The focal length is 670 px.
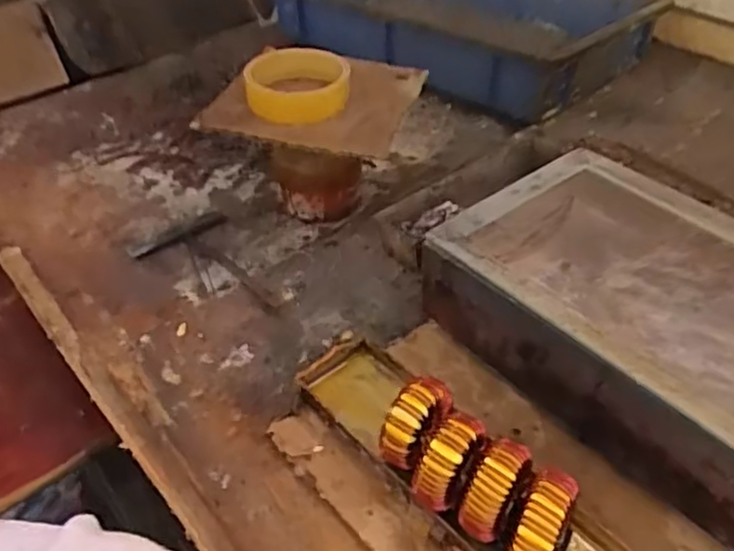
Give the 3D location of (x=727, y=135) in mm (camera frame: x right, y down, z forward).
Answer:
(376, -146, 691)

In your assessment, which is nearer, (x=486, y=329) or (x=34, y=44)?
(x=486, y=329)

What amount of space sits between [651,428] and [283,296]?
0.283 meters

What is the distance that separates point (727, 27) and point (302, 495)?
0.761 metres

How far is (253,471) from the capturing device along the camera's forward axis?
0.410 m

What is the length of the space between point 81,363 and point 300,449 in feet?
0.666

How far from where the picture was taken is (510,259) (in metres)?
0.419

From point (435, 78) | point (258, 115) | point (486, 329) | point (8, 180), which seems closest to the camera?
point (486, 329)

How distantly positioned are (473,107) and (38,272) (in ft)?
1.536

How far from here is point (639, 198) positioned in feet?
1.512

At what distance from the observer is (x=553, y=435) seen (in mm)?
418

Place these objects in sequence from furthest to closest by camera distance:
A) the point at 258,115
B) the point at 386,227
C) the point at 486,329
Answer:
the point at 258,115
the point at 386,227
the point at 486,329

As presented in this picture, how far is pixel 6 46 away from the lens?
104.5cm

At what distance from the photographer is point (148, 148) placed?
2.421 ft

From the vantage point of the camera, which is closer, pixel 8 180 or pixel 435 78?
pixel 8 180

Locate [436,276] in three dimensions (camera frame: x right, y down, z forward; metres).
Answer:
(0.047, 0.001, 0.448)

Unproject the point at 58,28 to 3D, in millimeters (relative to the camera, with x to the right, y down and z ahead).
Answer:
(-498, -399, 1092)

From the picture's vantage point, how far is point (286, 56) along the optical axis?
591 mm

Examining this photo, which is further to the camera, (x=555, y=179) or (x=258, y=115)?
(x=258, y=115)

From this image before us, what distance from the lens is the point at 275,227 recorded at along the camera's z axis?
2.084 feet

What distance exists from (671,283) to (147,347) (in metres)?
0.355

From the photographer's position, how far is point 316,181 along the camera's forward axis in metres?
0.606

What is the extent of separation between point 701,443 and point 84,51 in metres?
1.104
